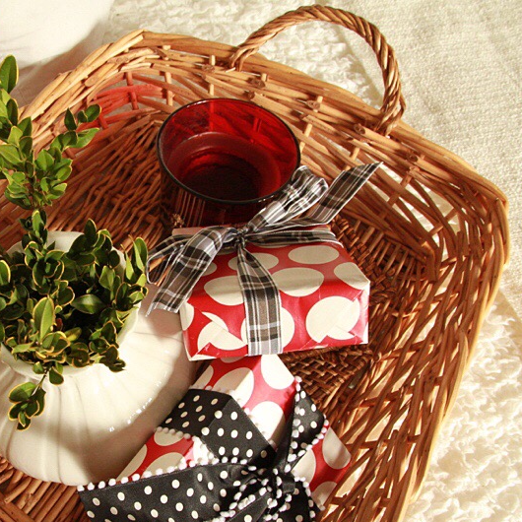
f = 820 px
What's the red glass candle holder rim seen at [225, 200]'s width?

Roughly 0.079 meters

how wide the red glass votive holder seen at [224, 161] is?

Roughly 0.077 meters

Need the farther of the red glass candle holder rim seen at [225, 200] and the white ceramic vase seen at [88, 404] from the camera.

The red glass candle holder rim

